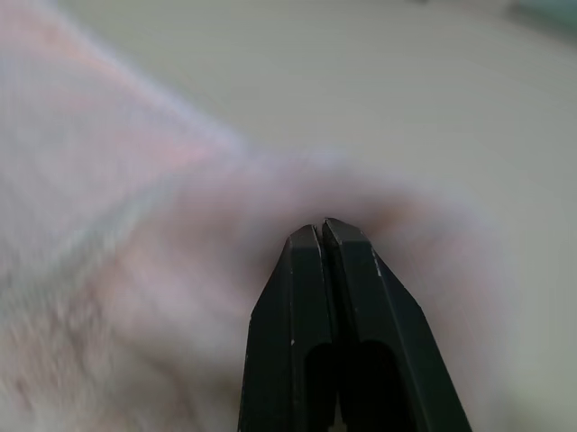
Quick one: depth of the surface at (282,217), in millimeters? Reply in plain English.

Seen from the camera, the surface at (282,217) lies at a depth of 100 mm.

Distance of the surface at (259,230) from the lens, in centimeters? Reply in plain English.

Seen from the camera, the surface at (259,230) lies at a depth of 10.0 cm.

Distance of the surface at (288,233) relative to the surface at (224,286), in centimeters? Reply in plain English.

Straight-line distance, the surface at (224,286) to the surface at (288,233): 2.2 cm.

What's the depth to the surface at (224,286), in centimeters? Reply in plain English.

The depth of the surface at (224,286) is 9.5 cm.

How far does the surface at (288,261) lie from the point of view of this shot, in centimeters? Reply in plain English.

Seen from the camera, the surface at (288,261) lies at a depth of 7.4 cm.

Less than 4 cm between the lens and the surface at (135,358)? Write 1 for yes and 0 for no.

0

